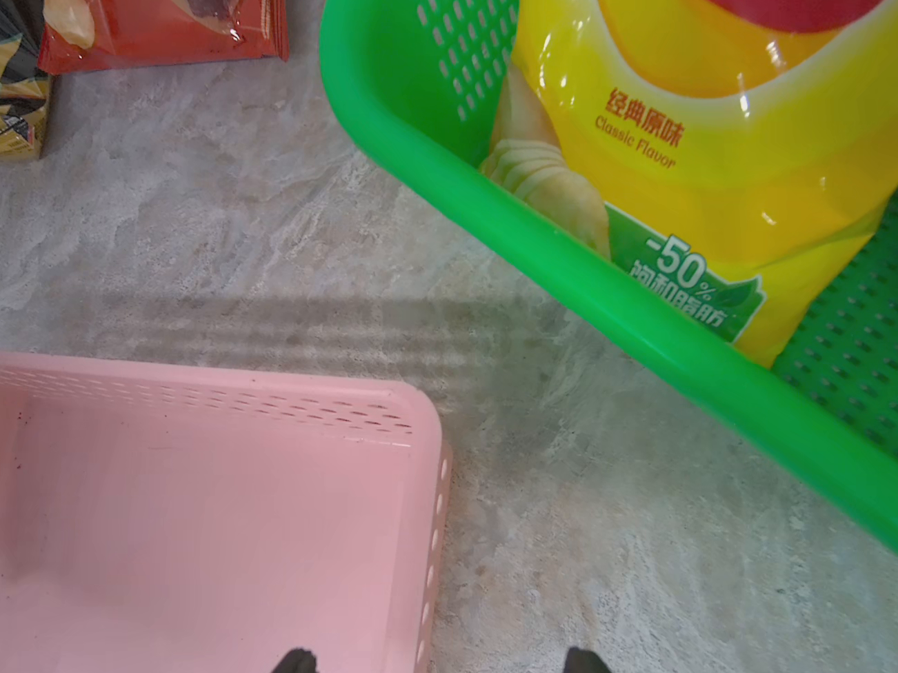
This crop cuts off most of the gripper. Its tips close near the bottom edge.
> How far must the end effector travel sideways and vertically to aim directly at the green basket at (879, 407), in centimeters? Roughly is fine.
right 18 and up 0
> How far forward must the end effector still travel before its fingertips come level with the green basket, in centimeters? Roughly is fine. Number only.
11
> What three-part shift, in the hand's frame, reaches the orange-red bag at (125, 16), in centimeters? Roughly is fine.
left 21, up 16 and forward 31
